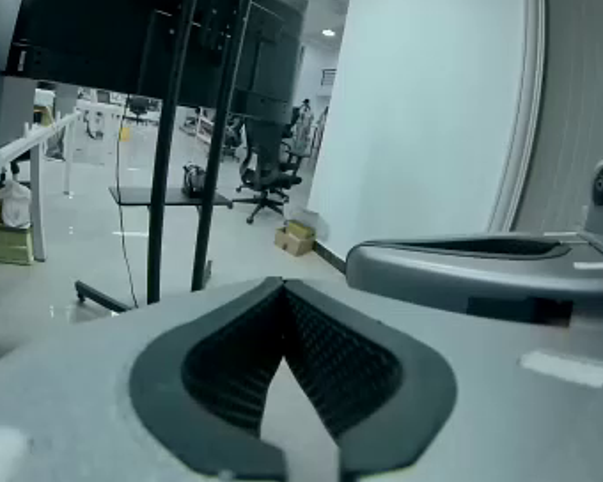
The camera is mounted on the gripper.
<question>What distance is the spot at (350, 87) from the camera at (meters)? No need to be exact.</question>
<answer>The depth is 1.7 m.</answer>
<question>What is the depth value of the spot at (304, 224) (meters)? No need to be exact.</question>
<answer>Approximately 2.2 m.</answer>
<question>Report the depth value at the spot at (479, 247). Answer in meters. No need to be exact.</question>
<answer>Looks like 0.1 m.</answer>
<question>Compare the spot at (497, 133) with the spot at (396, 167): which one is closer to the camera?</question>
<answer>Going with the spot at (497, 133).</answer>
<question>From the spot at (325, 213), how far is the spot at (396, 167) (meters)? No need to be exact.</question>
<answer>The distance is about 0.7 m.</answer>
